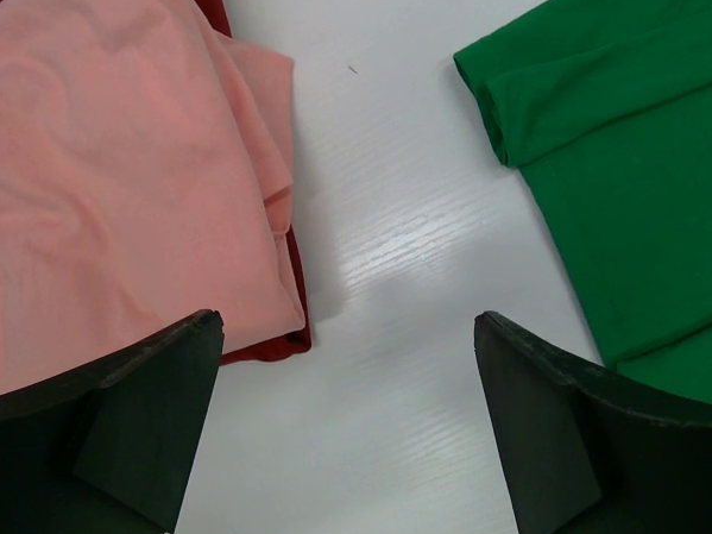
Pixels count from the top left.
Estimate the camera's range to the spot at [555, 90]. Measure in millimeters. 228 mm.
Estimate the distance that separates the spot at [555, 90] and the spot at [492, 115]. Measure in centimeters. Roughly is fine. 3 cm.
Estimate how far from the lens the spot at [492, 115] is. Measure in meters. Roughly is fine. 0.24 m.
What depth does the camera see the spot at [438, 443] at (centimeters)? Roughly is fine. 26 cm.
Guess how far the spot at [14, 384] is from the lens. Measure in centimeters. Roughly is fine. 26 cm.
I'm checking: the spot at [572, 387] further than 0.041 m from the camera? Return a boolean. True
